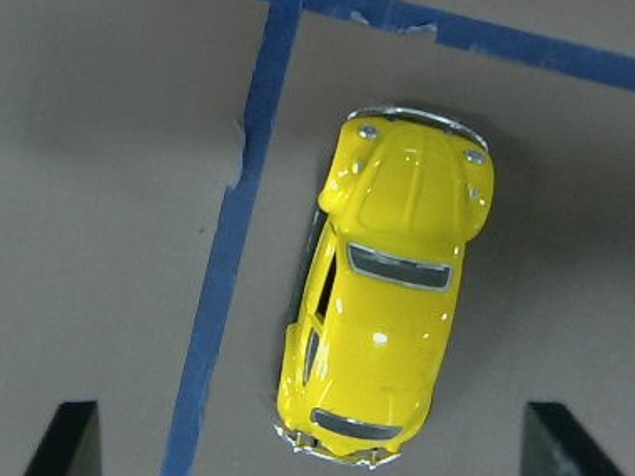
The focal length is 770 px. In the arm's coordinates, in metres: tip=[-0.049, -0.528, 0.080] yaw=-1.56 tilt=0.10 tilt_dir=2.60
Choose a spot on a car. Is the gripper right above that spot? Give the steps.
Car: pixel (403, 201)
Going straight down, the gripper lands at: (301, 298)
Offset right in the image ≈ 0.027 m
Offset up in the image ≈ 0.032 m
Image right, in the arm's axes = (cos(yaw), sin(yaw)) = (cos(-1.56), sin(-1.56)) = (0.011, -1.000)
Image up, in the arm's axes = (-sin(yaw), cos(yaw)) = (1.000, 0.011)
Move = offset right × image right + offset up × image up = 0.027 × (0.011, -1.000) + 0.032 × (1.000, 0.011) = (0.032, -0.027) m
Target = tip + move = (-0.049, -0.528) + (0.032, -0.027) = (-0.017, -0.555) m
Distance to move = √(0.032² + (-0.027)²) = 0.042 m
Lined up (within 0.02 m)? 0.042 ≥ 0.02, so no
